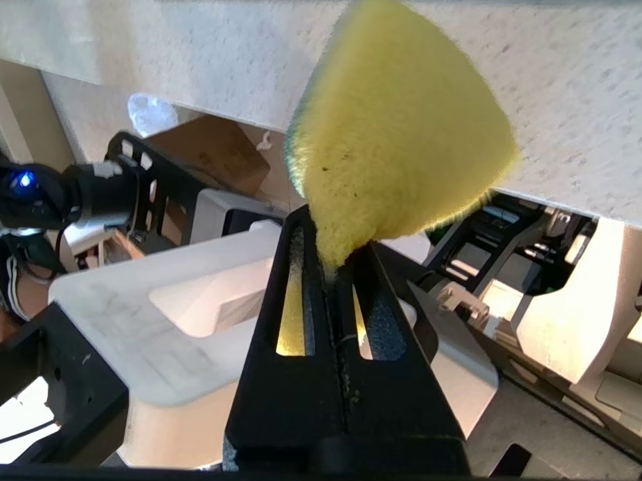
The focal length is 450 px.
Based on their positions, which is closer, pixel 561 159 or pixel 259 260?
pixel 561 159

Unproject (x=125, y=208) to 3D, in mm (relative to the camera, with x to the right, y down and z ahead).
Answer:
(-263, -43, 575)

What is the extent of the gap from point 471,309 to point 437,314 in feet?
1.00

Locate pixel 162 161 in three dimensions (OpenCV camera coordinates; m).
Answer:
(-0.209, -0.104, 0.568)

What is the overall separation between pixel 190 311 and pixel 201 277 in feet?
0.10

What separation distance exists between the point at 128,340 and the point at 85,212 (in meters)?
0.35

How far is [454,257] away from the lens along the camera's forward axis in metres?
0.97

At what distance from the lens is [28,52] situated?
66.6cm

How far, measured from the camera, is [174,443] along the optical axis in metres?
0.24

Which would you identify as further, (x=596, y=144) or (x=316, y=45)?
(x=316, y=45)

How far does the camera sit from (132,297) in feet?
0.97

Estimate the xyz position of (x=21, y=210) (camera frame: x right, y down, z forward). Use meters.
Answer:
(-0.338, -0.034, 0.469)

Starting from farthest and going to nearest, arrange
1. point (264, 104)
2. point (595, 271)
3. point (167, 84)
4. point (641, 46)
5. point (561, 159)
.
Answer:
point (595, 271) → point (167, 84) → point (264, 104) → point (561, 159) → point (641, 46)

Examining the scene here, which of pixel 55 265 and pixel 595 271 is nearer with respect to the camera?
pixel 595 271

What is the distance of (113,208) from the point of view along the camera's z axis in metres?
0.56

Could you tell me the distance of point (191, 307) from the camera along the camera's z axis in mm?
352

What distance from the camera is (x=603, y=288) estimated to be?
2.936 ft

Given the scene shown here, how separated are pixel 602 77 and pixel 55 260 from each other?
1359 mm

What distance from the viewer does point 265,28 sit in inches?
12.92

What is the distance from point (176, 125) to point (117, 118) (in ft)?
2.82

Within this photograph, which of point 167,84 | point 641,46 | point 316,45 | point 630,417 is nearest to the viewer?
point 641,46

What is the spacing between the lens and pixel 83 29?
514mm

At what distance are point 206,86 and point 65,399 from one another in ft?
0.95
